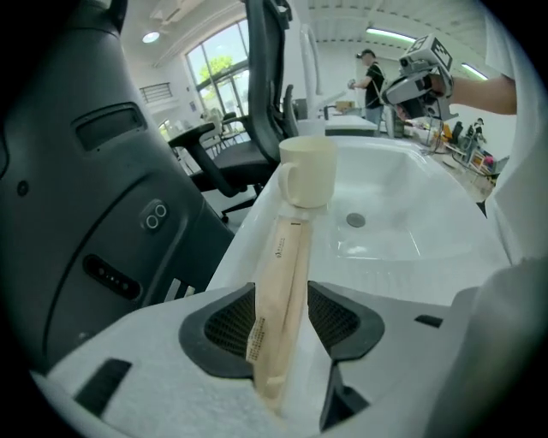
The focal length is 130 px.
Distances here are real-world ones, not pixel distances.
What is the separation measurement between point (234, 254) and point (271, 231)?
0.056m

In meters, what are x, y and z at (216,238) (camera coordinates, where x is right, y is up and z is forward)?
(-0.164, -0.051, 0.328)

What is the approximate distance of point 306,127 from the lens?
0.213 metres

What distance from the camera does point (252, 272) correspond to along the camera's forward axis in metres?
0.133

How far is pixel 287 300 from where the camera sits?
0.375 feet

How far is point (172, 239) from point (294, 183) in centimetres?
23.2

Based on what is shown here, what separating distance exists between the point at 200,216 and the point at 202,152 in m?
0.240

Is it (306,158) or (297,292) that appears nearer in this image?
(297,292)

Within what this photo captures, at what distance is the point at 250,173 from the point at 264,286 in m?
0.412

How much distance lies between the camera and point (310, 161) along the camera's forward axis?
14.5 centimetres

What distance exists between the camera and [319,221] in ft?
0.584

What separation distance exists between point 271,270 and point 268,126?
16.94 inches

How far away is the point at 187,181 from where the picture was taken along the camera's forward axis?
0.852 feet

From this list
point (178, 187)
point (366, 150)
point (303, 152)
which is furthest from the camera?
point (366, 150)

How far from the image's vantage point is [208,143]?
1.574 m

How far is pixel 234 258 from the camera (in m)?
0.138

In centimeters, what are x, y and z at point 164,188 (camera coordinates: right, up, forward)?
(-20.4, 5.6, 18.9)

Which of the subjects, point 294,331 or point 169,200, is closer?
point 294,331

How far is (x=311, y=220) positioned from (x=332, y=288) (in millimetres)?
114

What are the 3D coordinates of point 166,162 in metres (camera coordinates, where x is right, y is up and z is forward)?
(-0.218, 0.113, 0.197)

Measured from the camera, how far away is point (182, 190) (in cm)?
23.7

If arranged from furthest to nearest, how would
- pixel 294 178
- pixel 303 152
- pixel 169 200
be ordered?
pixel 169 200 > pixel 294 178 > pixel 303 152

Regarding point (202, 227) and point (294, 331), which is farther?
point (202, 227)
